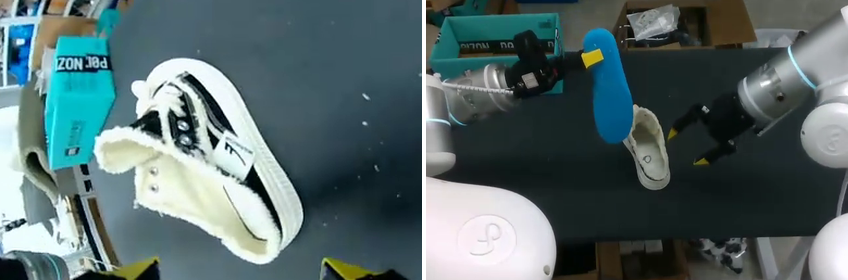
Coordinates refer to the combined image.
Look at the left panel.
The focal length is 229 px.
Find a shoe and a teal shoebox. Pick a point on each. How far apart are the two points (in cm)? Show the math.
Shoe: at (201, 159), depth ~ 17.2 cm
Teal shoebox: at (80, 99), depth ~ 38.0 cm
Difference in the image plane ~ 34.3 cm
Depth difference = 38.0 - 17.2 = 20.8 cm
Distance = sqrt(difference in the image plane**2 + depth difference**2) = sqrt(34.3**2 + 20.8**2) = 40.1 cm
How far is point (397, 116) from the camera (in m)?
0.148
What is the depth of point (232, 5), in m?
0.223
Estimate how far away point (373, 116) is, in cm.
16.1
